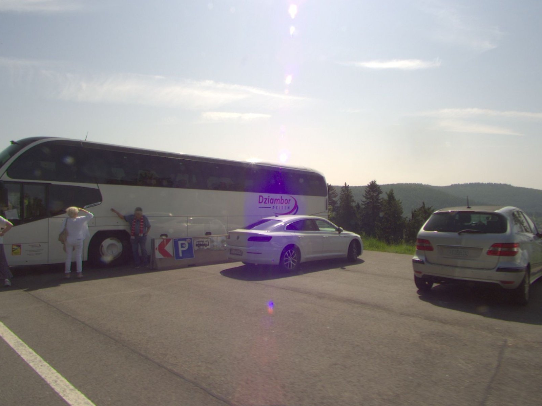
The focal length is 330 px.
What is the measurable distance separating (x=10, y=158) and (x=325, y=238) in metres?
7.95

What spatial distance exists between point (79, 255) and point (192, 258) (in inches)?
113

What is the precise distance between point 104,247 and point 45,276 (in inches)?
61.0

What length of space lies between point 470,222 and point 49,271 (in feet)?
32.8

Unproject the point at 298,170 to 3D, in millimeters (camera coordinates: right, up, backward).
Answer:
(1238, 1366, -14708)

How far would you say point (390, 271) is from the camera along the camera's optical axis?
28.4 ft

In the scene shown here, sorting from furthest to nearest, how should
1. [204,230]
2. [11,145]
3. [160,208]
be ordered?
[204,230] > [160,208] > [11,145]

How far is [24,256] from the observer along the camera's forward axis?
7910 millimetres

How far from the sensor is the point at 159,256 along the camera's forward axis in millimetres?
9001

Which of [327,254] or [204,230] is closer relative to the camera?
[327,254]

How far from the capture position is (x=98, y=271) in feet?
28.4

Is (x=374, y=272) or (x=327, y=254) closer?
(x=374, y=272)

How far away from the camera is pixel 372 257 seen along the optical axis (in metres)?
11.5

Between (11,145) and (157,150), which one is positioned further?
(157,150)

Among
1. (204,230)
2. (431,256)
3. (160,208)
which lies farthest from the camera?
(204,230)

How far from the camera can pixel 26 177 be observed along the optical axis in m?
7.87

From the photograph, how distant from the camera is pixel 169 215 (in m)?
10.4

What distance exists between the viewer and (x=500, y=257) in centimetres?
520

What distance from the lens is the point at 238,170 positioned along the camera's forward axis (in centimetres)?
1245

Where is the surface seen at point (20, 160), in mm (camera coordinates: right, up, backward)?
(-5967, 977, -8012)

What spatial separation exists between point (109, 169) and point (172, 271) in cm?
332

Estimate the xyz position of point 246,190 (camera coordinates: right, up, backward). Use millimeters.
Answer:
(-907, 431, -12544)

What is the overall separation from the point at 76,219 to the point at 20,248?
1546 mm
